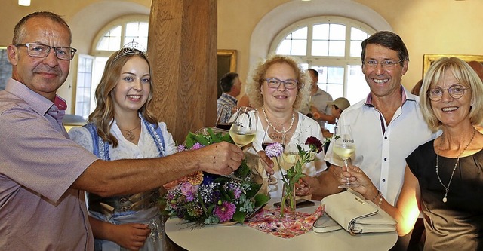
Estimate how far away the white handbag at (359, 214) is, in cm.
187.1
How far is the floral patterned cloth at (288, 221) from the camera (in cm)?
197.1
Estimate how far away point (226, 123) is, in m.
2.869
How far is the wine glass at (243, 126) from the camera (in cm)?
188.0
